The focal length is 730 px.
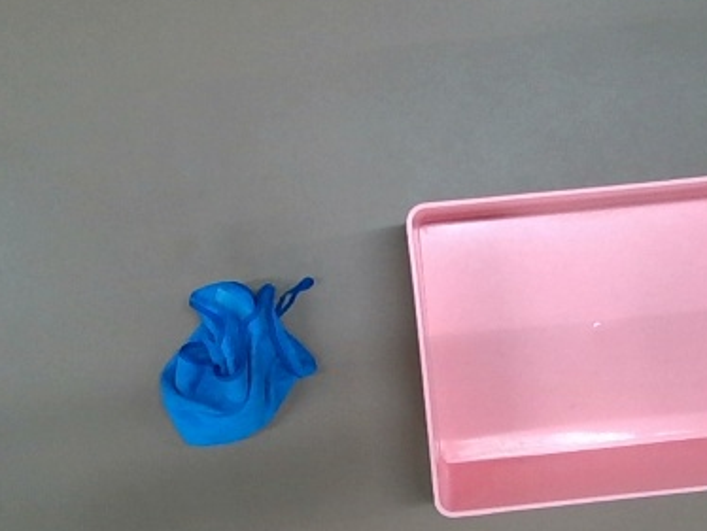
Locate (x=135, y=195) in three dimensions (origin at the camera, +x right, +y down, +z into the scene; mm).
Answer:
(-188, -60, 652)

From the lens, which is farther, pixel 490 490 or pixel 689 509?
pixel 689 509

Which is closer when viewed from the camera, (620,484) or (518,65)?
(620,484)

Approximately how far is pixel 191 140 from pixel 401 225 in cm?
19.5

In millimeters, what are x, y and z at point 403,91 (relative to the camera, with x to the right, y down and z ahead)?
(44, -148, 631)

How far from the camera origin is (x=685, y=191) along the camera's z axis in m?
0.594

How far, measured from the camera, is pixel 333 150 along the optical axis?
638mm

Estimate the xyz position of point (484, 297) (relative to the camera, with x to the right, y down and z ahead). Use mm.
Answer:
(115, 28, 631)

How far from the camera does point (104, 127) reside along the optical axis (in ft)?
2.136

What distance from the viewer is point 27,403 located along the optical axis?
2.188 ft

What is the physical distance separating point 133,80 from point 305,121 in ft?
0.496

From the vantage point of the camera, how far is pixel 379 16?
24.80 inches

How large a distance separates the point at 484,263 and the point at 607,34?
0.220m

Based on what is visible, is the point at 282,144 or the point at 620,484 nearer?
the point at 620,484

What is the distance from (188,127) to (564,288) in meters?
0.353

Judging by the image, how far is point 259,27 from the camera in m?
0.638

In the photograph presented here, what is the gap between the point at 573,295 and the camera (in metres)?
0.624

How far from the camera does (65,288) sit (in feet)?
2.167

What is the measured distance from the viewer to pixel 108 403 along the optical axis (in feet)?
2.174

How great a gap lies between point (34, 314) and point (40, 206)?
0.095 meters

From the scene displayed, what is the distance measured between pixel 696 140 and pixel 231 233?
1.343 ft
